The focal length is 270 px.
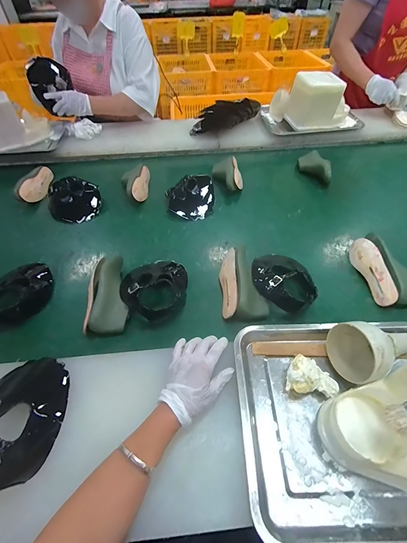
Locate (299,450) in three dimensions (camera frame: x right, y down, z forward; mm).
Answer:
(135, 252, 375)

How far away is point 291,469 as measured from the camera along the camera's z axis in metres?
0.361

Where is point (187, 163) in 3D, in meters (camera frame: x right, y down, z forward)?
(-0.063, -0.436, 1.081)

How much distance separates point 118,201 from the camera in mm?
879

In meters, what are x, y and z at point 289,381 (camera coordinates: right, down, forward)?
(0.136, 0.173, 0.420)

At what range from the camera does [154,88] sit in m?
1.099

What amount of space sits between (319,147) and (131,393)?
1107 millimetres

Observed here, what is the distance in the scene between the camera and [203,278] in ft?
2.159

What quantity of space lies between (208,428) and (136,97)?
1.179m

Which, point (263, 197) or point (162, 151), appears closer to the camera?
point (263, 197)

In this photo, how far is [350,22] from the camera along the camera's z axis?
107.3 centimetres

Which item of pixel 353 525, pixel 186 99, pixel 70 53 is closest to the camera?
pixel 353 525

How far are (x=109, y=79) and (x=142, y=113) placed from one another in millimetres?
170

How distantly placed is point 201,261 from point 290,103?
0.792 m

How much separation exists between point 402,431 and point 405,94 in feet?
4.288

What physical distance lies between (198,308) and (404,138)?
3.843ft

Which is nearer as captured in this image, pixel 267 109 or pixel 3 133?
pixel 3 133

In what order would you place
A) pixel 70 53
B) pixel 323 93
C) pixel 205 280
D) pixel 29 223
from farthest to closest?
pixel 70 53, pixel 323 93, pixel 29 223, pixel 205 280

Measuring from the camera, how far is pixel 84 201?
84.6 cm

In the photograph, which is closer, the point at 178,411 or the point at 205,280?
the point at 178,411

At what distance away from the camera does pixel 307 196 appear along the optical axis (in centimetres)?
89.6

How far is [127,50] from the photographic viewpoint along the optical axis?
1004 millimetres

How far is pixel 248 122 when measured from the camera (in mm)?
1082
